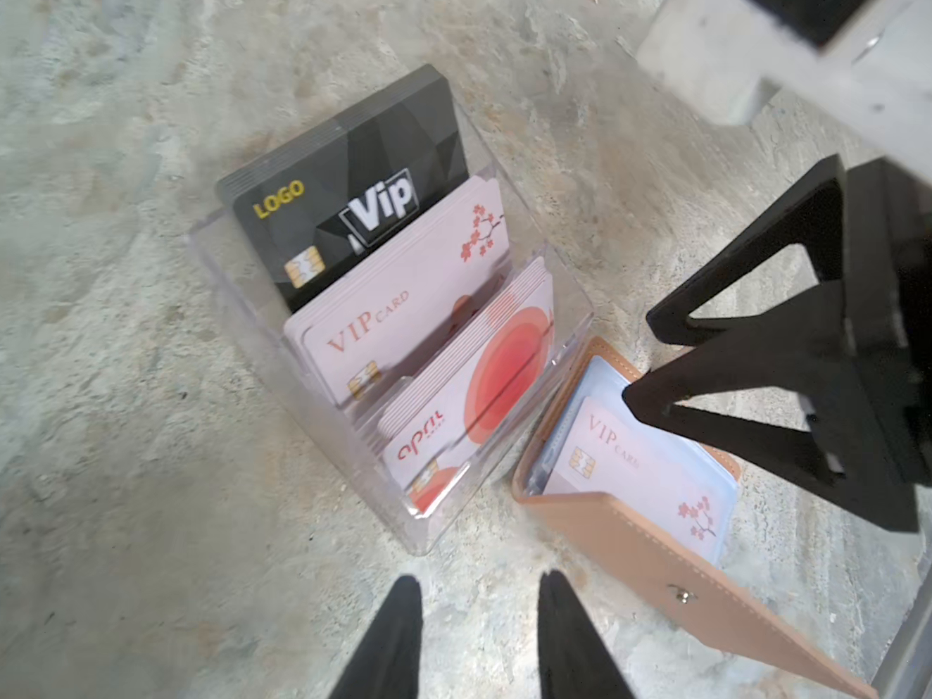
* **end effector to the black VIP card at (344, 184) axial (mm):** 85
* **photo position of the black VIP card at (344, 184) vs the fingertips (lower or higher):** higher
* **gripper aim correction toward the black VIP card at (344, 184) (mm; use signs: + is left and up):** 42, 58
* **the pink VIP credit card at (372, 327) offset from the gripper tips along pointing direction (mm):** 70
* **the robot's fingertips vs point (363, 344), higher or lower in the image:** lower
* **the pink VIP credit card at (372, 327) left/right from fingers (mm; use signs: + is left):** 34
